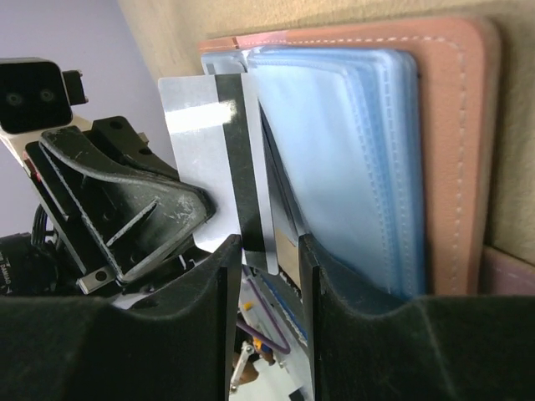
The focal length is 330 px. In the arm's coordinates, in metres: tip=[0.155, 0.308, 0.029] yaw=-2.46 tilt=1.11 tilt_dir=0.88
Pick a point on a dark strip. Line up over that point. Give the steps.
Dark strip: pixel (229, 85)
Going straight down, the gripper lands at: (293, 229)
Error right in the image: about -0.041 m
Error up in the image: about 0.054 m
Image right, in the arm's axes = (cos(yaw), sin(yaw)) = (cos(-2.46), sin(-2.46)) = (-0.777, -0.630)
Image up, in the arm's axes = (-sin(yaw), cos(yaw)) = (0.630, -0.777)
Move = error right * image right + error up * image up = -0.041 * (-0.777, -0.630) + 0.054 * (0.630, -0.777) = (0.066, -0.016) m
New position = tip + move = (0.155, 0.308) + (0.066, -0.016) = (0.221, 0.292) m
Length of the move = sqrt(0.066^2 + (-0.016)^2) = 0.068 m
Lined up to begin with (within 0.02 m)? 0.068 >= 0.02, so no
